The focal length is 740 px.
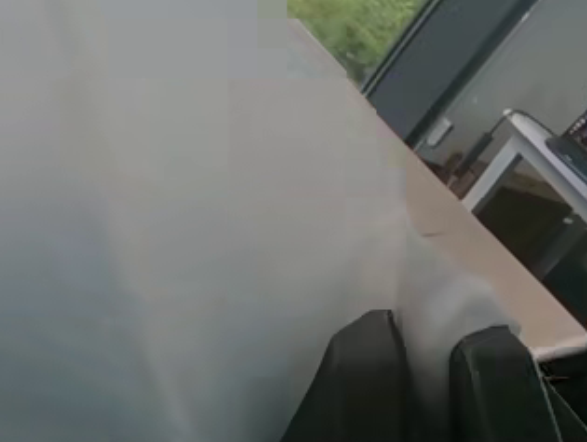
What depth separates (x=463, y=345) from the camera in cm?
7.9

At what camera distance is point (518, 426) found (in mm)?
64

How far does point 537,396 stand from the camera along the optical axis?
0.068m

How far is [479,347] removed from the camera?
3.03 inches

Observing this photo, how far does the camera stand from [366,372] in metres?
0.074

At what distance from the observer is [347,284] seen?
92mm

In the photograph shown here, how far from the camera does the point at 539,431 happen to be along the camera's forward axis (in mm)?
64

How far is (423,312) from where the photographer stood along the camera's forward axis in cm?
8.8

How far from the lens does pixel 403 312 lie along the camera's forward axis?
90 mm
